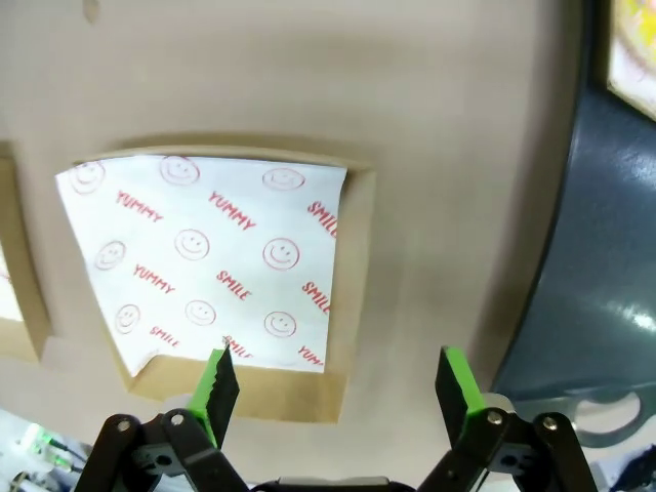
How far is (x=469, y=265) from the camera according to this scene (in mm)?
184

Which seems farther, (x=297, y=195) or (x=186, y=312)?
(x=186, y=312)

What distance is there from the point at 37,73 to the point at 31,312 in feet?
0.483

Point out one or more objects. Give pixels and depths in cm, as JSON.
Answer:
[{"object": "empty box", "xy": [350, 309], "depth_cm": 19.0}]

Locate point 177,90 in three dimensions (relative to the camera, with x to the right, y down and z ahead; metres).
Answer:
(-0.069, -0.075, 0.149)

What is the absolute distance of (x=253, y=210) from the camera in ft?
0.547

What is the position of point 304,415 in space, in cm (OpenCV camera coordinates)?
(-1.4, 9.1, 19.6)

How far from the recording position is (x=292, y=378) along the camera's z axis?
0.214m

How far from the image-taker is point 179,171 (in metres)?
0.142

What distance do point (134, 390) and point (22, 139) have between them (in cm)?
16.4

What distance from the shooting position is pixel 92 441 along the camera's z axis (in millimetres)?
273

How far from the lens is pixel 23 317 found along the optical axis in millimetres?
172

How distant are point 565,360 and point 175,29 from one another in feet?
0.961

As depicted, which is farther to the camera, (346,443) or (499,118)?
(346,443)

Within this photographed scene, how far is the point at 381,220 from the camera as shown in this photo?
0.573 feet

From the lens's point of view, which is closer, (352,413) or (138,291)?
(138,291)

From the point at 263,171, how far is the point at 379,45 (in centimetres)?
7.3

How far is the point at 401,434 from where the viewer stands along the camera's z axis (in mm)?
244
